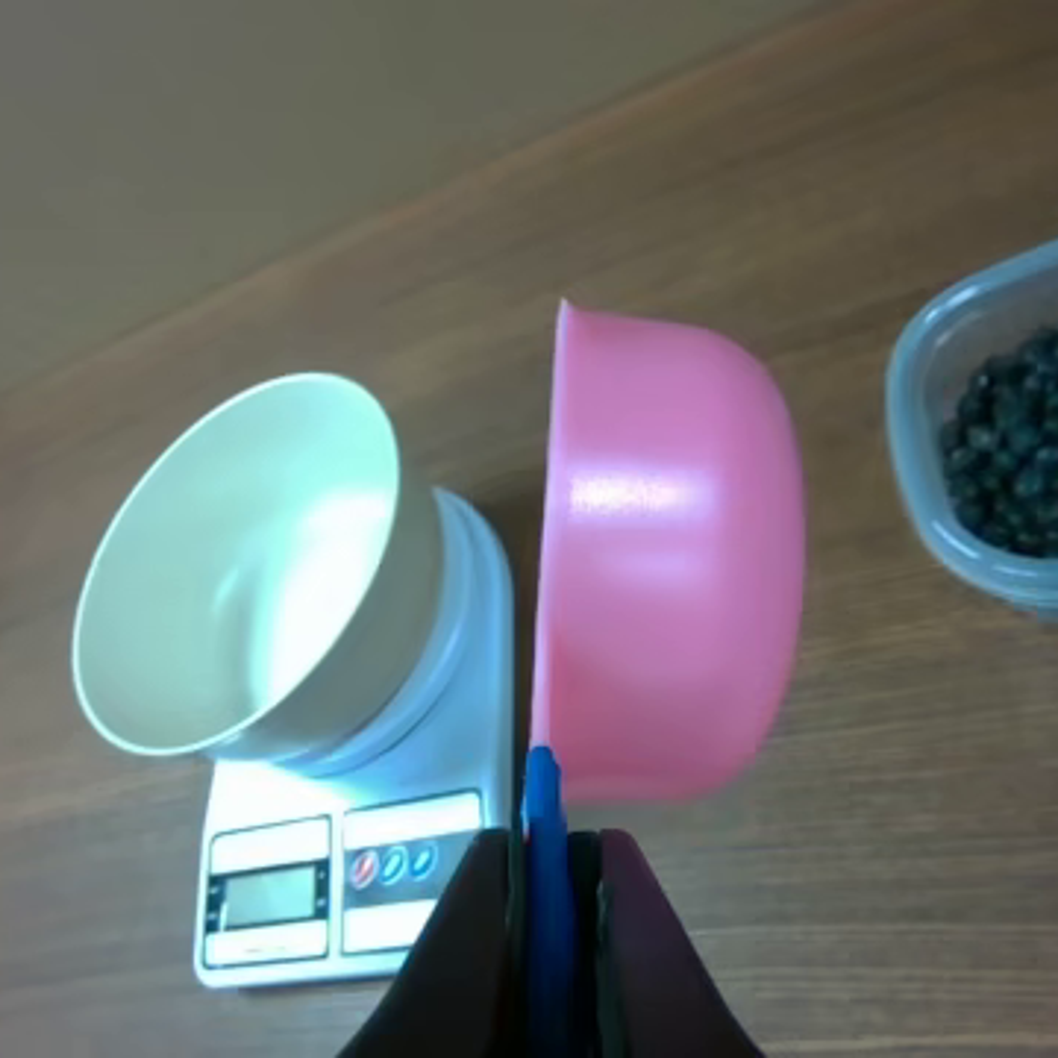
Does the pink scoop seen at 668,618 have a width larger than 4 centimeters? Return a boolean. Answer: False
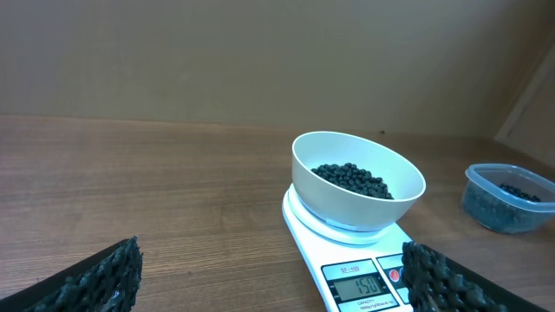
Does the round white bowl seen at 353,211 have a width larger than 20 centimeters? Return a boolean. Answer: False
